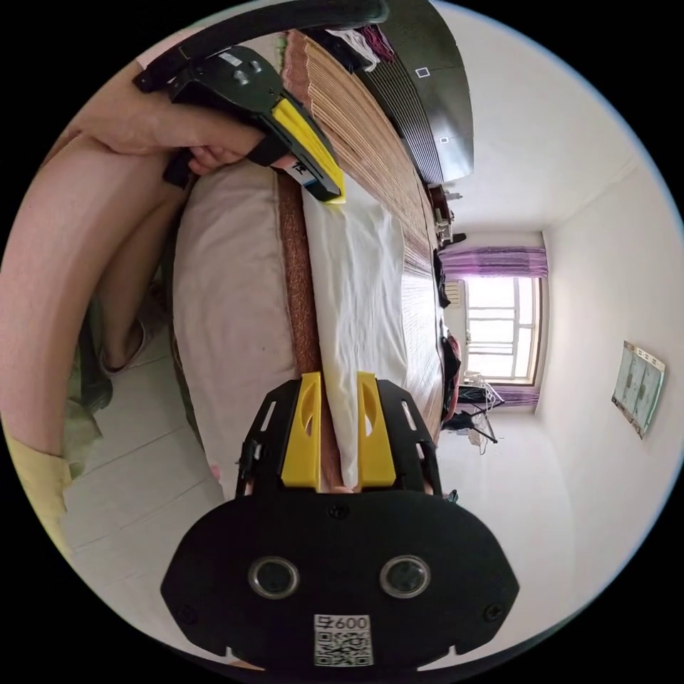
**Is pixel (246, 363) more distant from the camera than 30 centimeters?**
no

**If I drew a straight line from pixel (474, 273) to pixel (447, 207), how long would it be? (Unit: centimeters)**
approximately 219.8 centimeters

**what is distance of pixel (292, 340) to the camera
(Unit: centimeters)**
approximately 22.3 centimeters

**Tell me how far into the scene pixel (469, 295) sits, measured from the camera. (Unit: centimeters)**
approximately 404.9 centimeters

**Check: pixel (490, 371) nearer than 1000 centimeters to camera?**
yes

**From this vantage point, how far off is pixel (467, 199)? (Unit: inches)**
approximately 87.6 inches

